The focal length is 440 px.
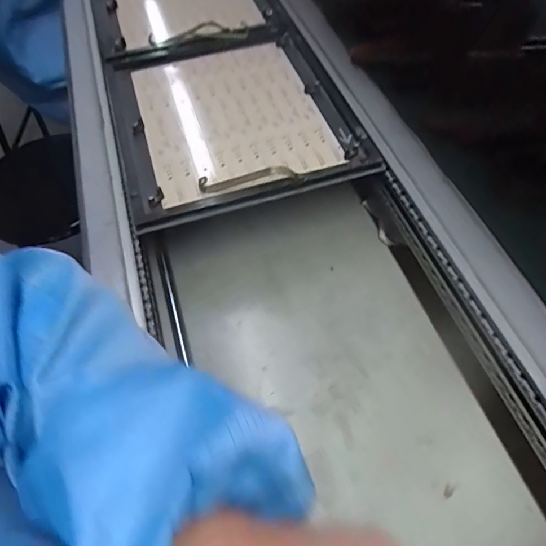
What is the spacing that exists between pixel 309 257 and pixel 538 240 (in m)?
0.245

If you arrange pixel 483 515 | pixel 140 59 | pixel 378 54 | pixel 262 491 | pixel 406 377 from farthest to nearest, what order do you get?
1. pixel 140 59
2. pixel 378 54
3. pixel 406 377
4. pixel 483 515
5. pixel 262 491

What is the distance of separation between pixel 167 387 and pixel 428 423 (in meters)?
0.308

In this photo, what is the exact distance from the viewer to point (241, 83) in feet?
1.827

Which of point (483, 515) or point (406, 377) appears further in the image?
point (406, 377)

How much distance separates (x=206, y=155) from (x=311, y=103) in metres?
0.153

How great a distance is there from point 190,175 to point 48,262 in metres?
0.245

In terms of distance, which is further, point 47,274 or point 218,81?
point 218,81

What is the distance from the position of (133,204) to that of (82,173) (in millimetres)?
94

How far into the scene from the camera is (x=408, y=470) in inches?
16.37

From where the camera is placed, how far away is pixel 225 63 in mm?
587

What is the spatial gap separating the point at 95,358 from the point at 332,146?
367 mm

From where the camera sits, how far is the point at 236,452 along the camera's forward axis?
0.600ft

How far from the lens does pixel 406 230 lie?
474mm

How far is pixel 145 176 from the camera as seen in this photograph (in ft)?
1.591

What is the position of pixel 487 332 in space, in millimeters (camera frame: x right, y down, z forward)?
(184, 51, 379)

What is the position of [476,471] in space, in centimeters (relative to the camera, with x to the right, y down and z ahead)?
(18.9, 18.4, 40.7)

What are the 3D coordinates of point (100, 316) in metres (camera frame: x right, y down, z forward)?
(-0.105, 0.027, 0.268)

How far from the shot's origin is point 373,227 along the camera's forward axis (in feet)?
1.846

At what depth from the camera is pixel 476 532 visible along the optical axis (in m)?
0.385

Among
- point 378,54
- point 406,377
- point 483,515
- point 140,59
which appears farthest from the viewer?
point 140,59

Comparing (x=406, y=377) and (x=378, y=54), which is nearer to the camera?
(x=406, y=377)

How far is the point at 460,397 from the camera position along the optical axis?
439mm
